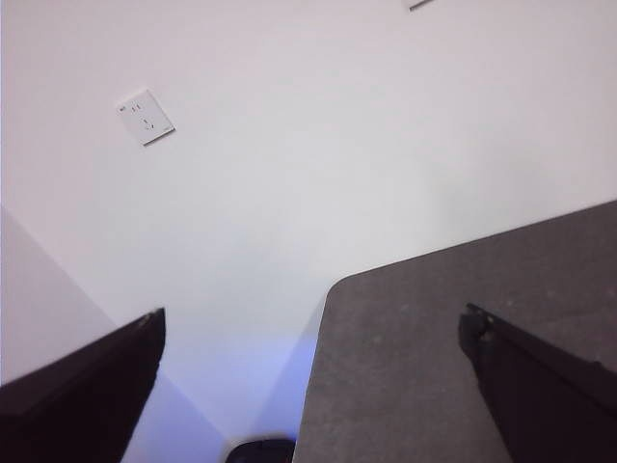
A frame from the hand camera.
the surface at <193, 310> distance from viewpoint - 1045 millimetres
the surface at <112, 140> distance from viewpoint - 819 millimetres
the surface at <275, 101> distance from viewpoint - 757 millimetres
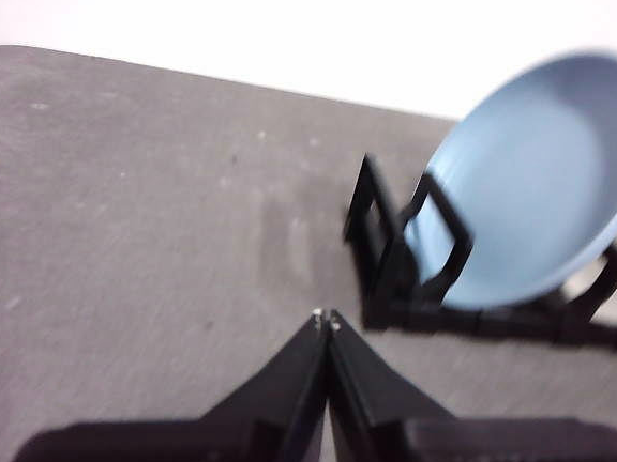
the surface at <390, 287> distance from viewpoint - 312 millimetres
the surface at <414, 70> distance from viewpoint - 749 millimetres
the surface at <129, 10> distance from viewpoint - 676 millimetres
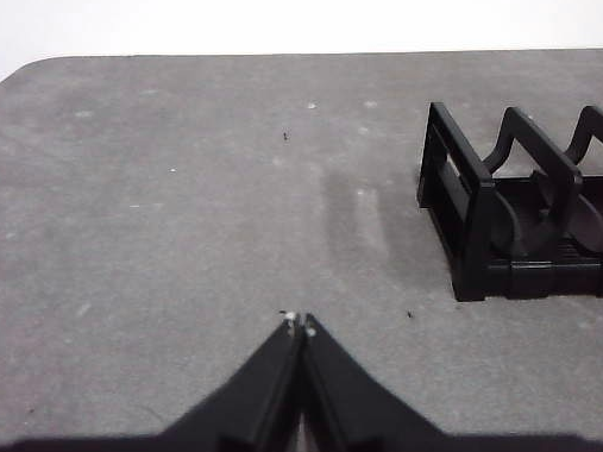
the surface at <580, 234> distance from viewpoint - 329 millimetres
the surface at <96, 425> distance from viewpoint - 242 millimetres
the surface at <31, 295> distance from viewpoint - 317 millimetres
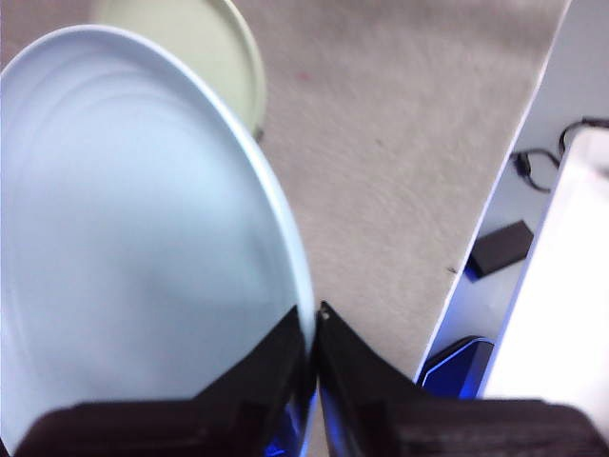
the surface at <117, 170> distance from viewpoint - 190 millimetres
the surface at <17, 69> distance from viewpoint - 196 millimetres
the surface at <579, 209> distance from viewpoint - 418 millimetres
